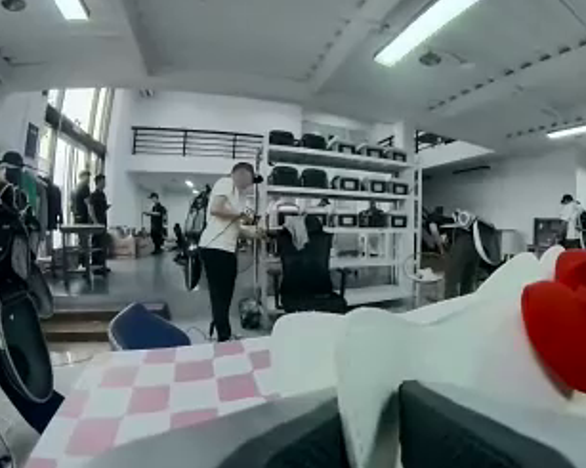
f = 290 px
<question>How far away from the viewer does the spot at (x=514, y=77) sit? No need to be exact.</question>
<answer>2.5 m</answer>
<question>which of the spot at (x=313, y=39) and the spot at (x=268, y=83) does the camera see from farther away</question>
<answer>the spot at (x=268, y=83)</answer>
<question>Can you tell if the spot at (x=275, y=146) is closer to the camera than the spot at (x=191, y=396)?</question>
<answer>no</answer>
